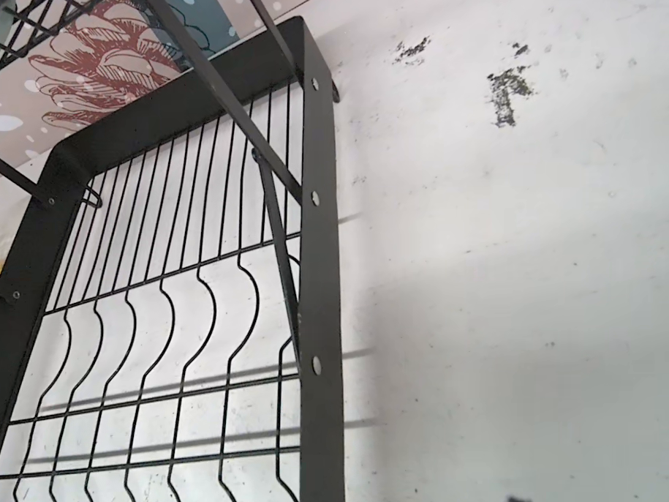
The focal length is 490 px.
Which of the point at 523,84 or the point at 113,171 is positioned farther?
the point at 113,171

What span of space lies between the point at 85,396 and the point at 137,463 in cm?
8.1

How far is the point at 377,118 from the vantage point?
1.230 ft

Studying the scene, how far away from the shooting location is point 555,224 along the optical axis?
27.8 cm

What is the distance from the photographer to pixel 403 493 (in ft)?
0.80

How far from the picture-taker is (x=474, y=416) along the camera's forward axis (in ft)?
0.81

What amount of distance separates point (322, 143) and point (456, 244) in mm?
99

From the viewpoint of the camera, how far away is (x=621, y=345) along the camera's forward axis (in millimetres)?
240

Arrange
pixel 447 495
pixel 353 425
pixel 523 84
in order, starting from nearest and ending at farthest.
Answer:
pixel 447 495 < pixel 353 425 < pixel 523 84

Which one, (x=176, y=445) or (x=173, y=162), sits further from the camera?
(x=173, y=162)

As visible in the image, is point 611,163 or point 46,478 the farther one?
point 46,478

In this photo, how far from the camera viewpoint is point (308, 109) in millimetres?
311

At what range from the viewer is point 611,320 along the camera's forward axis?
0.808 ft

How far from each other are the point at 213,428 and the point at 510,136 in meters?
0.24

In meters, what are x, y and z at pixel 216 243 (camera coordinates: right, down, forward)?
(-0.089, -0.005, 0.354)

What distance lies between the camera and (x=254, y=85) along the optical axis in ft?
1.34

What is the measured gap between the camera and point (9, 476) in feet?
1.04

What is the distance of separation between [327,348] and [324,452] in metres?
0.04

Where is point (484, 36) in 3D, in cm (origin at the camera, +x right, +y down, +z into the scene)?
(10.2, -14.2, 37.0)

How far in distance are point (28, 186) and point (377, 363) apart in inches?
13.44

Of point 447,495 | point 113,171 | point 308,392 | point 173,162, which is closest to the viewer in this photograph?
point 308,392

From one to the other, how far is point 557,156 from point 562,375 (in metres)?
0.12

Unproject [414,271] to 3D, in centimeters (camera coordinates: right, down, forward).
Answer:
(4.3, 1.1, 29.5)
